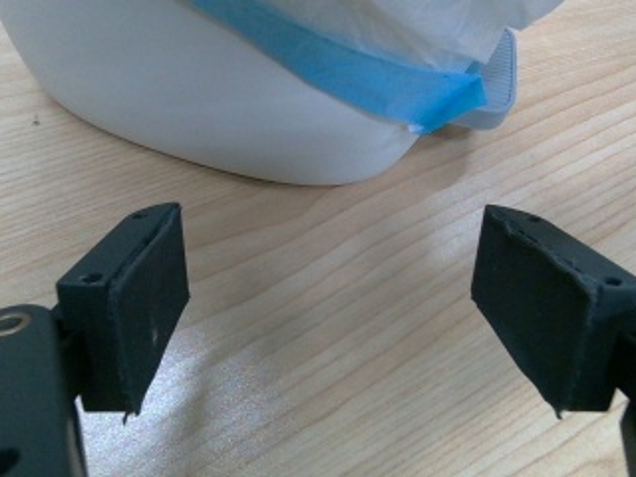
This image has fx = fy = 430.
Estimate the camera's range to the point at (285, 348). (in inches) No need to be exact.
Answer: 6 inches
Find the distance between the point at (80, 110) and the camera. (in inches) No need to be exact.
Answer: 7 inches
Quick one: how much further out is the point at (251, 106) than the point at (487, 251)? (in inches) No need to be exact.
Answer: 1 inch
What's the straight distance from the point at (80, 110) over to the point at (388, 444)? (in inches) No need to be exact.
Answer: 6 inches
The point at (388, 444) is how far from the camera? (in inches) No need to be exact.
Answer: 5 inches
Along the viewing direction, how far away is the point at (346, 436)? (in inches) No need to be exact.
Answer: 5 inches
